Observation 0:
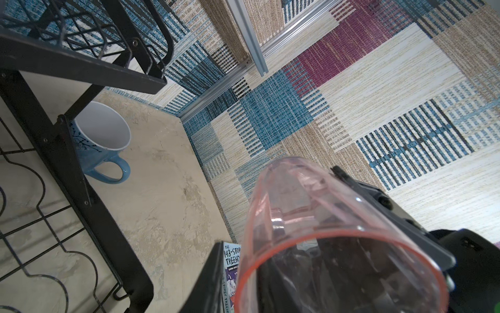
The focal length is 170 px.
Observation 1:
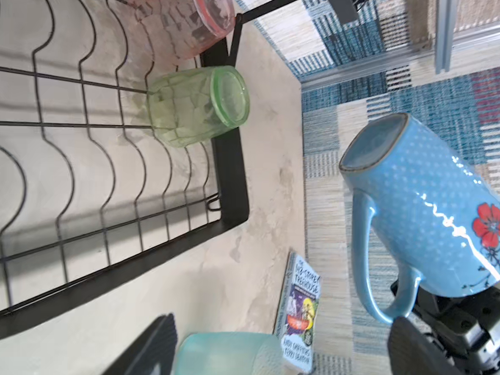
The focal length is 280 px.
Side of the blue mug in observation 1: right.
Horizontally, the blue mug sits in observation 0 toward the left.
